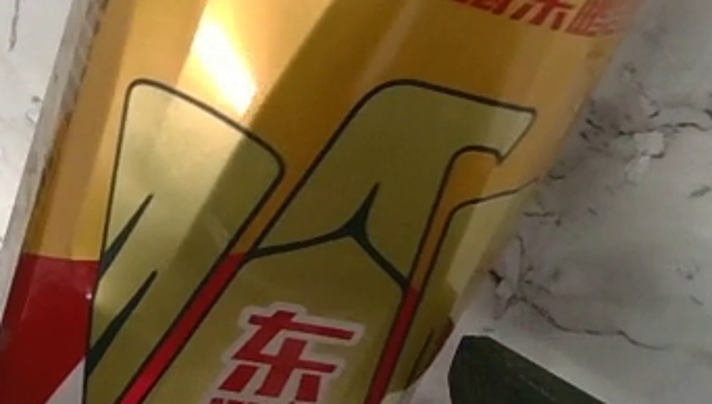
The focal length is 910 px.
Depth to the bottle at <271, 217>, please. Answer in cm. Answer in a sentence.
The scene depth at the bottle at <271, 217> is 10.0 centimetres.

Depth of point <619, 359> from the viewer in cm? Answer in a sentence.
Point <619, 359> has a depth from the camera of 16.1 centimetres.

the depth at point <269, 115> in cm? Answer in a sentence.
The camera sees point <269, 115> at a depth of 9.5 centimetres.

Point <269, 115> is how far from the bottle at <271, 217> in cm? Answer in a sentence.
The vector from the bottle at <271, 217> to point <269, 115> has a length of 1.2 centimetres.

